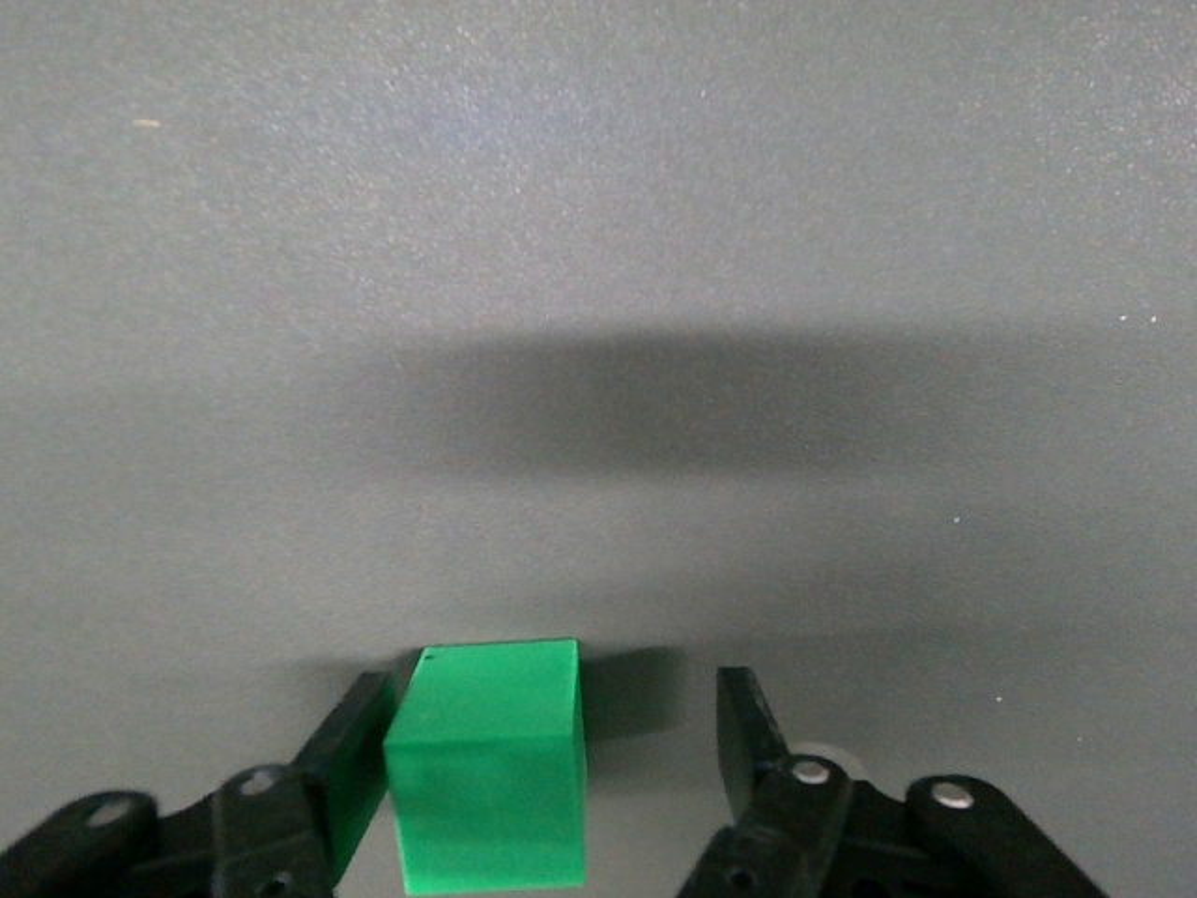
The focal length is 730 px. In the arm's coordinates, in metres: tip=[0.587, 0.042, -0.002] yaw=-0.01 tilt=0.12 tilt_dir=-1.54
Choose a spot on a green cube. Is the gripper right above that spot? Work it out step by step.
Green cube: pixel (483, 747)
Going straight down, the gripper lands at: (558, 731)
Gap right in the picture ~ -0.011 m
Gap up in the picture ~ 0.018 m (as if seen from straight overhead; perspective puts the point's pixel below the landing spot)
Picture right, in the arm's axes = (cos(yaw), sin(yaw)) = (cos(-0.01), sin(-0.01)) = (1.000, -0.010)
Picture up, in the arm's axes = (-sin(yaw), cos(yaw)) = (0.010, 1.000)
Move = gap right * picture right + gap up * picture up = -0.011 * (1.000, -0.010) + 0.018 * (0.010, 1.000) = (-0.011, 0.018) m
Goal = tip + move = (0.587, 0.042) + (-0.011, 0.018) = (0.576, 0.060) m
Length of the move = sqrt((-0.011)**2 + 0.018**2) = 0.021 m
Lined up (within 0.02 m)? 0.021 >= 0.02, so no
